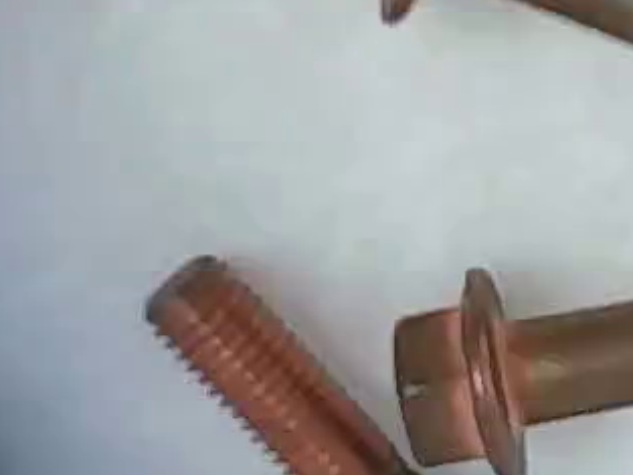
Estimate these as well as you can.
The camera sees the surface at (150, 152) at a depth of 0.181 meters.
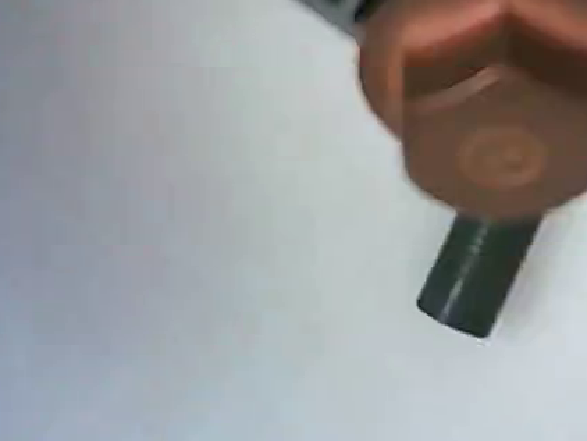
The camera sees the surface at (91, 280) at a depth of 0.322 meters.
